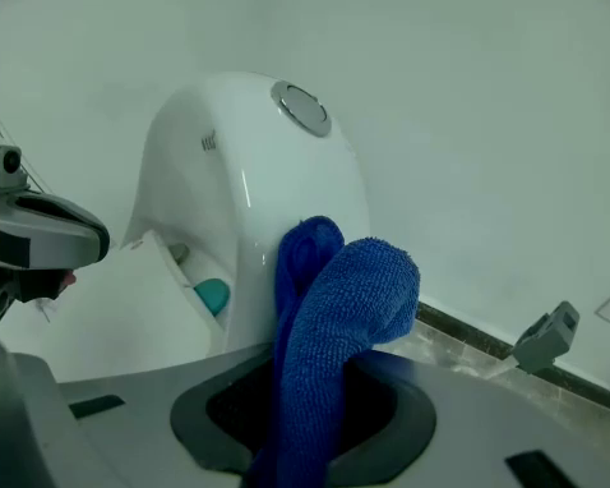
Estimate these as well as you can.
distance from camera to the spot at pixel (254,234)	108 mm
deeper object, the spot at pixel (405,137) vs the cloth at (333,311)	the spot at pixel (405,137)
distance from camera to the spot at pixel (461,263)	368 mm
